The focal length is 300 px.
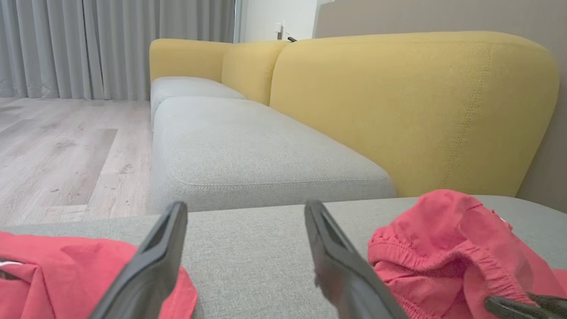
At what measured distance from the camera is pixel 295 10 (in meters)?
2.048

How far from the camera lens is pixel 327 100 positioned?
114.3 cm

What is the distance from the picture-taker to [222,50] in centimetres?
262.1

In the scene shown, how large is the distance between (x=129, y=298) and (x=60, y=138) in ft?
6.934

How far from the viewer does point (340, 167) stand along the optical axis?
2.338 feet

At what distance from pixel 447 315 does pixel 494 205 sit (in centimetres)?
40.9

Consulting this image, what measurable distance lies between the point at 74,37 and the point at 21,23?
467mm

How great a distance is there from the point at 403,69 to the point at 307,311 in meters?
0.753

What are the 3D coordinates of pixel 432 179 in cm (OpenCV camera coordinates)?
(35.1, 5.0, 74.7)

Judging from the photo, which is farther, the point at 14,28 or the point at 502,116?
the point at 14,28

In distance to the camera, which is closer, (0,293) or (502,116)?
(0,293)

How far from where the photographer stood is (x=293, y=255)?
0.300 metres

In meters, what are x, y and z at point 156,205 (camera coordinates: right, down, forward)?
(-0.267, 0.096, 0.592)

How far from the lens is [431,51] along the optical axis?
0.777 meters

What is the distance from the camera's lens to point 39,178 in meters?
1.153

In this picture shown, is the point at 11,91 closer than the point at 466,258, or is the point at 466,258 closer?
the point at 466,258

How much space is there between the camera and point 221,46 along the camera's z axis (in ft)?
8.680

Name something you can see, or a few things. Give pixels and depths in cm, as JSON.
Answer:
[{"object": "yellow-backed sofa", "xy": [401, 100], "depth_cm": 82.7}, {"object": "held garment", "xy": [438, 245], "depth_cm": 24.6}]
